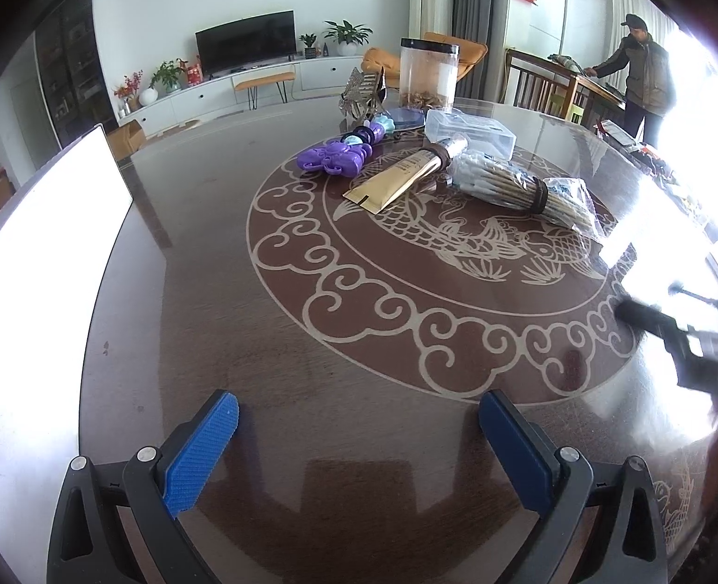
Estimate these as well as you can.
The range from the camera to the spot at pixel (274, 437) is ten centimetres.
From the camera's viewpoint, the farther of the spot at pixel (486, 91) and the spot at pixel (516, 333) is the spot at pixel (486, 91).
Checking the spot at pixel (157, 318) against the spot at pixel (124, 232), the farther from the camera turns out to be the spot at pixel (124, 232).
